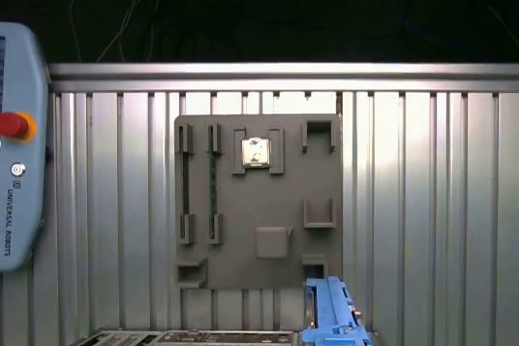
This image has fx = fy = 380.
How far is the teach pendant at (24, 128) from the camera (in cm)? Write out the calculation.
Real size ≈ 27.8 cm
Edges: (24, 26), (24, 262)
Size in pixels = 262 − 26 = 236 px
Distance = focal length × real size / size in pixels = 380 × 27.8 / 236 = 44.8 cm
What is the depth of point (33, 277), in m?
0.484
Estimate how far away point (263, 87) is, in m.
0.478
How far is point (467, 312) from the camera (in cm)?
48.5
